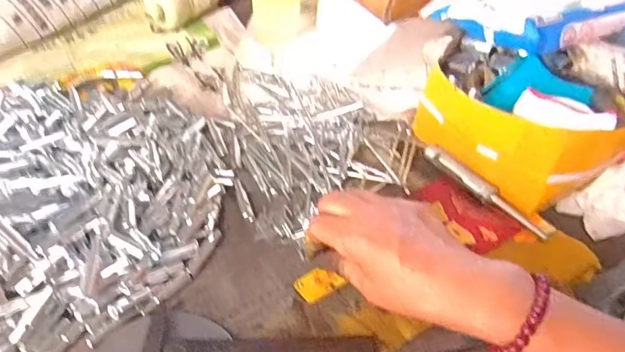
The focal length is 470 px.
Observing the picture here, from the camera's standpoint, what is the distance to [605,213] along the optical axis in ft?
1.51

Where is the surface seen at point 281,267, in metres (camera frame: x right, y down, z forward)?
(-0.029, 0.082, 0.415)

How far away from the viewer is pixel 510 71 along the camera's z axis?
0.47m

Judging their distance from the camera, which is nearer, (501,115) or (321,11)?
(501,115)

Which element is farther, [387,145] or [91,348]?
[387,145]

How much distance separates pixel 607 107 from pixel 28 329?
20.03 inches

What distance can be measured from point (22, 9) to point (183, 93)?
26.8cm

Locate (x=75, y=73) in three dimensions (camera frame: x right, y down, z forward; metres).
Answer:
(-0.315, -0.136, 0.590)

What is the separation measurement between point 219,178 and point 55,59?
12.98 inches

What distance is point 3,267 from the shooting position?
13.21 inches

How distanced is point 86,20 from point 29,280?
456mm

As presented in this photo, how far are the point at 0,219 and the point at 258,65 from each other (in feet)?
1.23

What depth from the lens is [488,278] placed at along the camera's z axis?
34.0 cm

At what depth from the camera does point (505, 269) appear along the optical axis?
344 mm

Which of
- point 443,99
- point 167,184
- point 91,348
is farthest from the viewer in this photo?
point 443,99

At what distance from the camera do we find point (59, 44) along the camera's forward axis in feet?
2.04

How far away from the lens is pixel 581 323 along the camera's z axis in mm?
327

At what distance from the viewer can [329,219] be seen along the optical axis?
37.7 cm

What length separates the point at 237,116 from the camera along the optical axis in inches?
21.36

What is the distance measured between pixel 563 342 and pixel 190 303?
0.882ft

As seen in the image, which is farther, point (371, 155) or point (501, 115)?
point (371, 155)

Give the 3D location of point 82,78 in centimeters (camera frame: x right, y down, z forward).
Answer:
(-30.1, -12.7, 57.9)

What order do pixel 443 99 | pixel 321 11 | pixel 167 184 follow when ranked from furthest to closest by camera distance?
1. pixel 321 11
2. pixel 443 99
3. pixel 167 184
